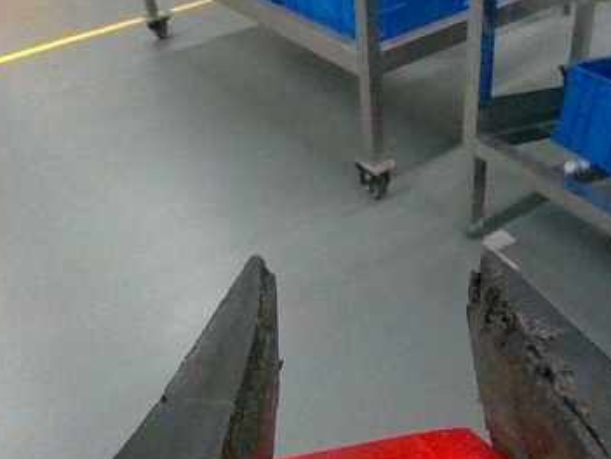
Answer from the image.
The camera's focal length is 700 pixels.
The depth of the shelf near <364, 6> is 1.49 meters.
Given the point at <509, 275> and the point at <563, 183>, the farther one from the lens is the point at <563, 183>.
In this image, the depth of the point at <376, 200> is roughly 1.78 meters.
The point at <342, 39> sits 1.67 meters from the camera.
